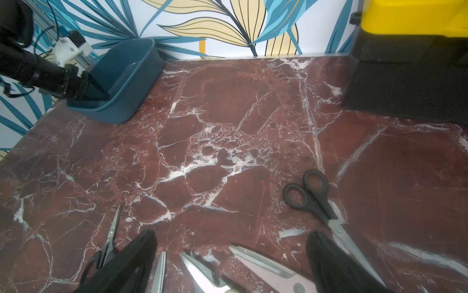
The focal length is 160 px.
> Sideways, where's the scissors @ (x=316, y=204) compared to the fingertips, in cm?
11.4 cm to the right.
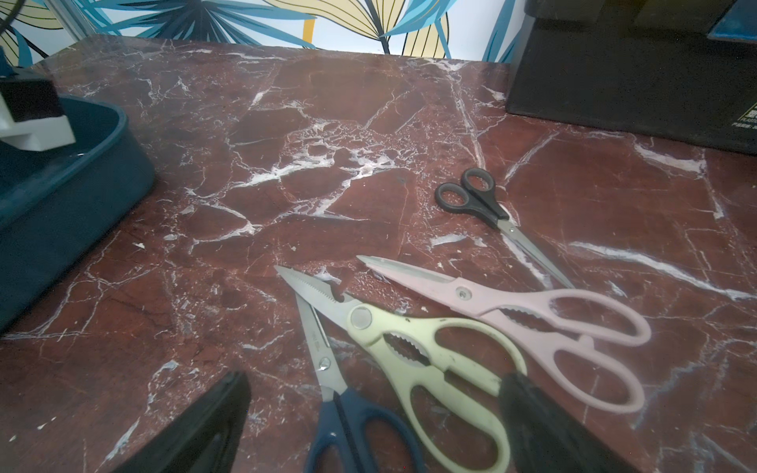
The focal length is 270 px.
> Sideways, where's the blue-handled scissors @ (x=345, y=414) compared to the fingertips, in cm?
1.7 cm to the left.
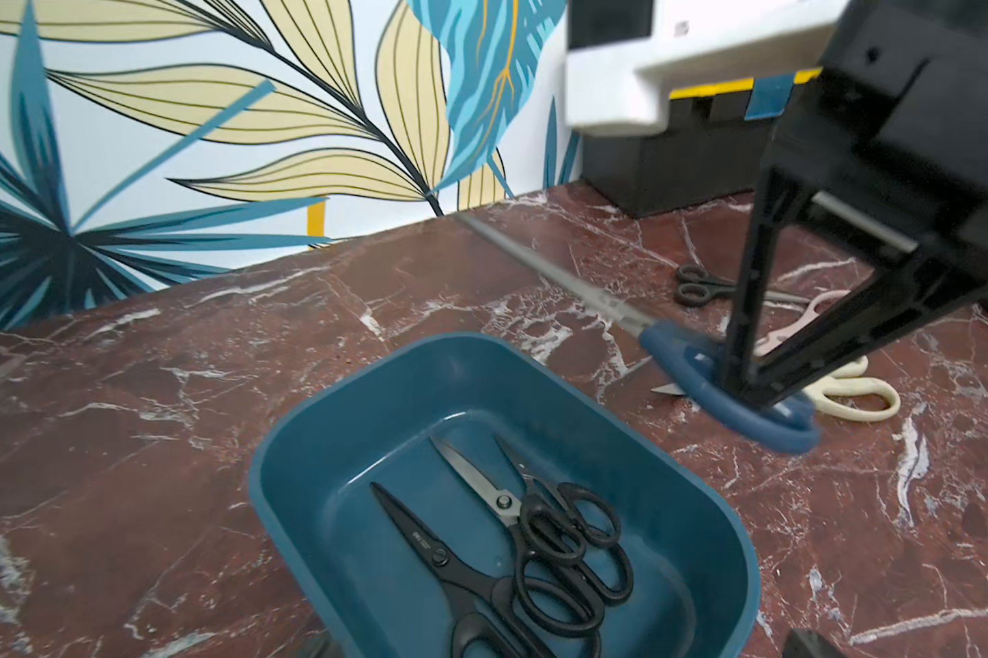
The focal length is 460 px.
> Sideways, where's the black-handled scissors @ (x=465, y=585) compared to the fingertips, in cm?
5.4 cm to the left.
